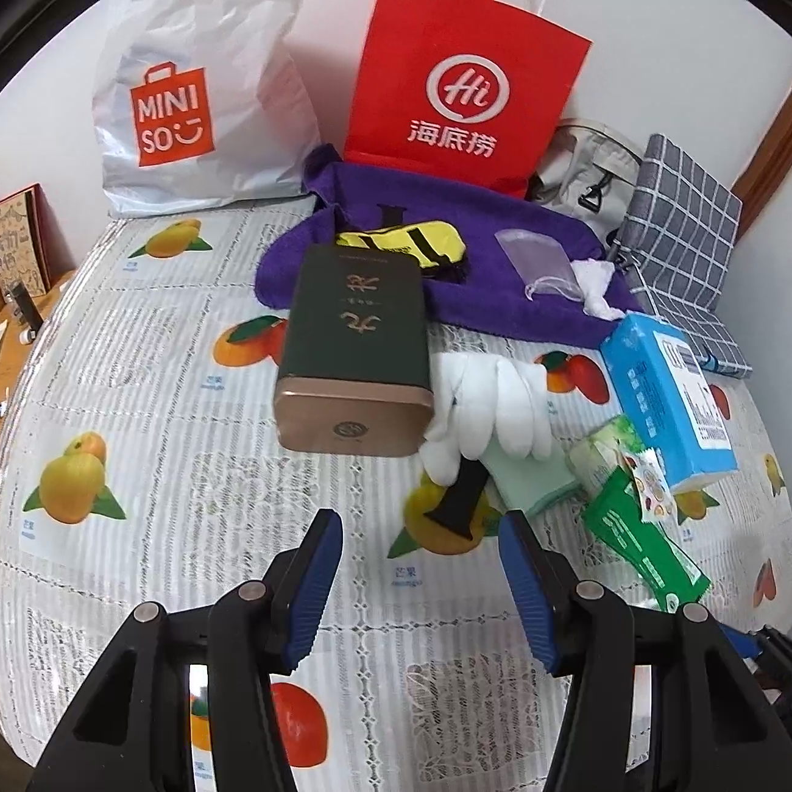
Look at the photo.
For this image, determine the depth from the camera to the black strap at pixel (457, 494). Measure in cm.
About 22.8 cm from the camera.
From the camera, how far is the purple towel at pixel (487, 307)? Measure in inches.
Looks like 10.9 in.
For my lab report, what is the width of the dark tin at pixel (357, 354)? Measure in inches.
Around 3.0 in, I'd say.
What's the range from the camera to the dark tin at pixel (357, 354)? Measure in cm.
It's about 18.2 cm away.
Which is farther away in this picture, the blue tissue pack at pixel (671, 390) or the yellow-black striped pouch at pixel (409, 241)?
I think the yellow-black striped pouch.
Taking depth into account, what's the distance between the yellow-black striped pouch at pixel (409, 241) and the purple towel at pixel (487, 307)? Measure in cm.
Just about 10.1 cm.
